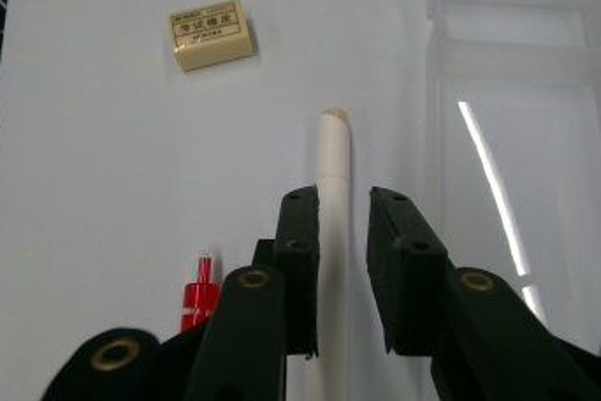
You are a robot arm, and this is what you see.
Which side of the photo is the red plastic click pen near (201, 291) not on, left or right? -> Right
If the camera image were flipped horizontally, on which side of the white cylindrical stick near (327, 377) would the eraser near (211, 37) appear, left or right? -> Right
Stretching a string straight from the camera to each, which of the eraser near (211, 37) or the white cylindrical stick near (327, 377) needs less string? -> The white cylindrical stick
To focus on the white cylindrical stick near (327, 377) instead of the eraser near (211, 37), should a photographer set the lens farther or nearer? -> Nearer
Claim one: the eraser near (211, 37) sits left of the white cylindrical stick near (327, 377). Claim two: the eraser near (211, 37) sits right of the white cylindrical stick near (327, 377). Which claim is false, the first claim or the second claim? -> The second claim
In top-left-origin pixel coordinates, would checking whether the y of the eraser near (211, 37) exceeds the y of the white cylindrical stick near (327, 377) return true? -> No
